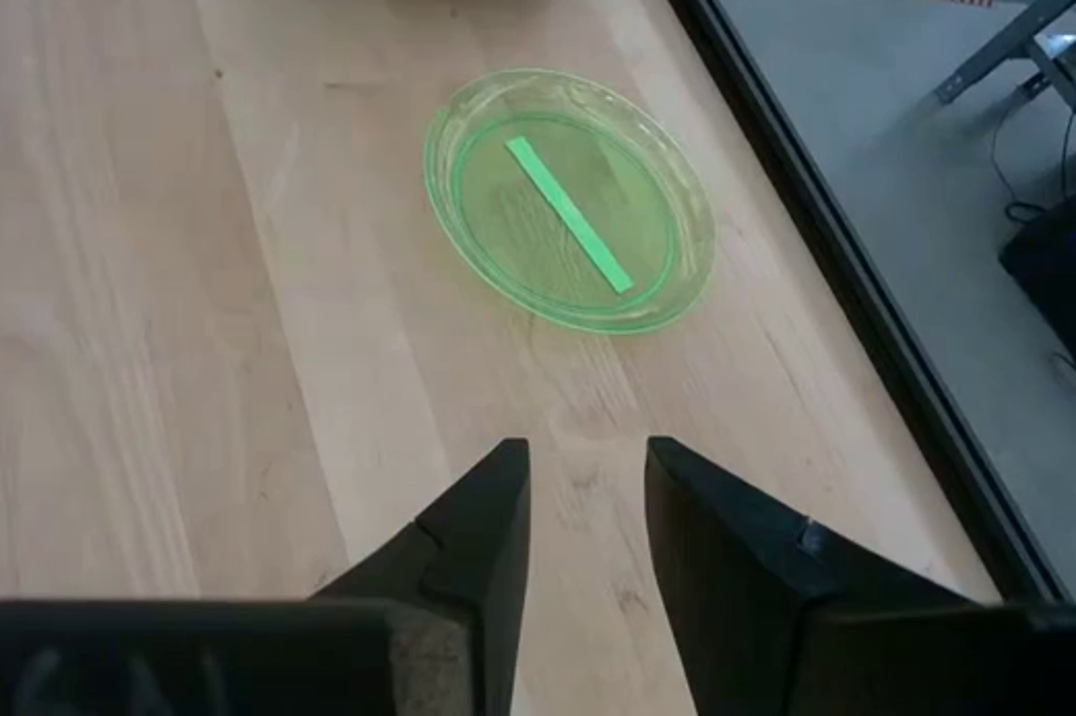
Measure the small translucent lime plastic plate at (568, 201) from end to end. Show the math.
Physical span ≈ 16.1 cm
Endpoints: (447, 108), (698, 296)
Span in the image = √((698 − 447)² + (296 − 108)²) = 314 px
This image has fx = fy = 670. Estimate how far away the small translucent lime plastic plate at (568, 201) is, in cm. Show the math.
Depth = focal length × physical span / span in the image = 670 × 16.1 / 314 = 34.4 cm
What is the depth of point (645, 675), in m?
0.253
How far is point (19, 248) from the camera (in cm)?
23.8
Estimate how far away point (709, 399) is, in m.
0.321
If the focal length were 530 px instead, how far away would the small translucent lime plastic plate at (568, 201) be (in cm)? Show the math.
Depth = focal length × physical span / span in the image = 530 × 16.1 / 314 = 27.2 cm
